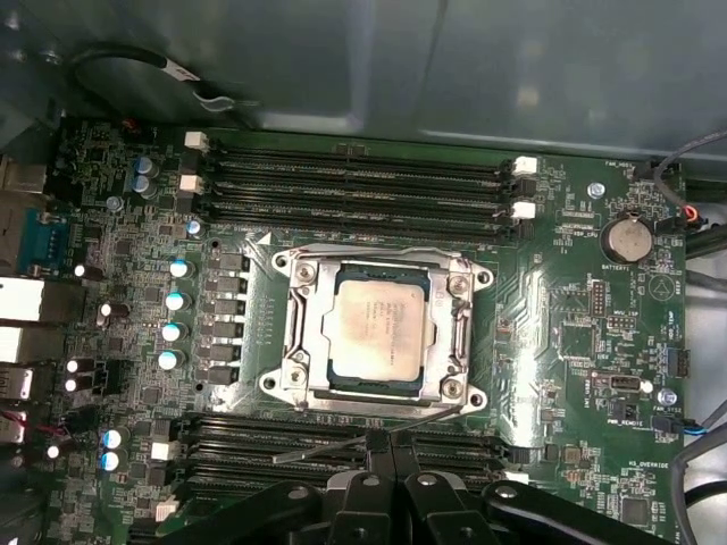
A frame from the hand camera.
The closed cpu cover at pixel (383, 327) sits 199 mm from the camera.
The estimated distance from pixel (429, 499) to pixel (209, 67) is 168 mm.
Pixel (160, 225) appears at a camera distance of 211 mm.
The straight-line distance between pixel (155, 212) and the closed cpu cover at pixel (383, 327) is 120 mm.
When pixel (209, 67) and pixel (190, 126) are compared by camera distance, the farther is pixel (190, 126).
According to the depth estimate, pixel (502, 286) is 209 mm from the camera.
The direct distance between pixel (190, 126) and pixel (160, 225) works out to 51 mm.
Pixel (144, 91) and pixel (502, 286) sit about 179 mm from each other.
